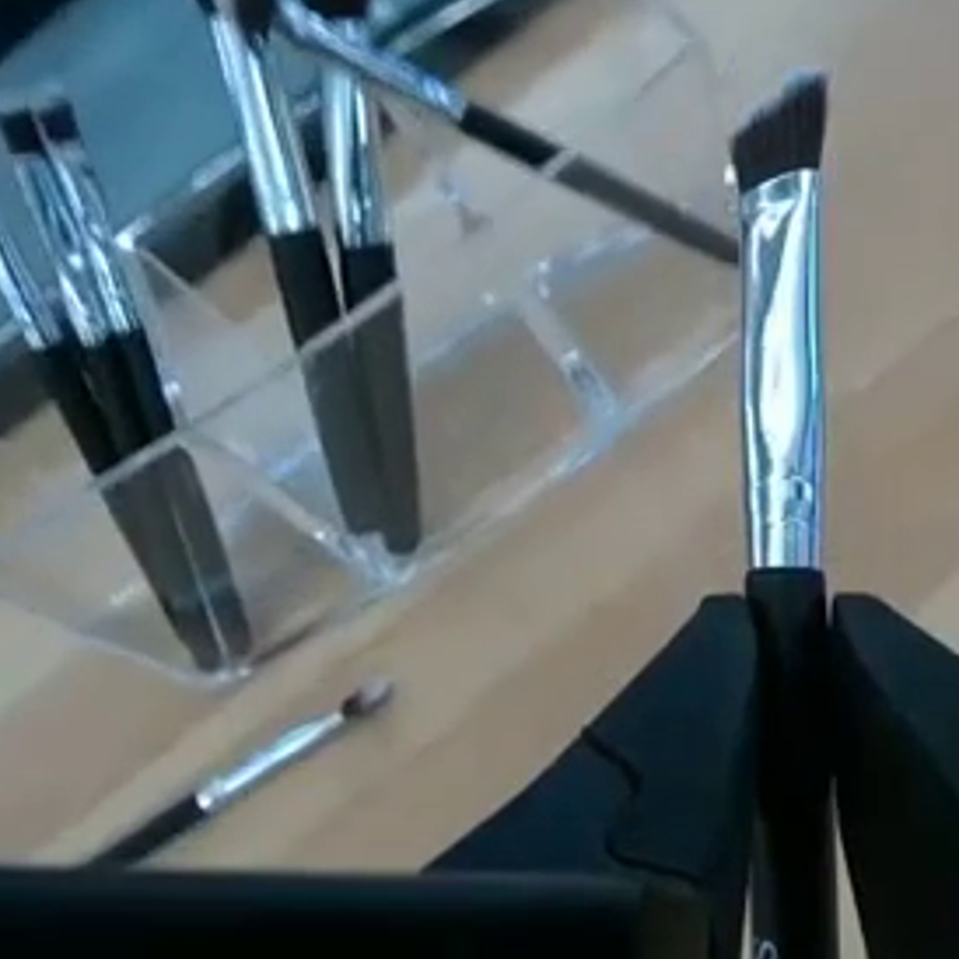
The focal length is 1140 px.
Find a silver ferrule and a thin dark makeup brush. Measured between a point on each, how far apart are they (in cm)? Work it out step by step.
Silver ferrule: at (341, 47), depth ≈ 23.7 cm
Thin dark makeup brush: at (124, 292), depth ≈ 25.1 cm
Difference in the image plane ≈ 7.2 cm
Depth difference = 25.1 − 23.7 = 1.4 cm
Straight-line distance = √(difference in the image plane² + depth difference²) = √(7.2² + 1.4²) = 7.3 cm
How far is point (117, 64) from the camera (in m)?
2.246
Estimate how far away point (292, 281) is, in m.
0.248
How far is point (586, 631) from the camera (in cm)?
25.1
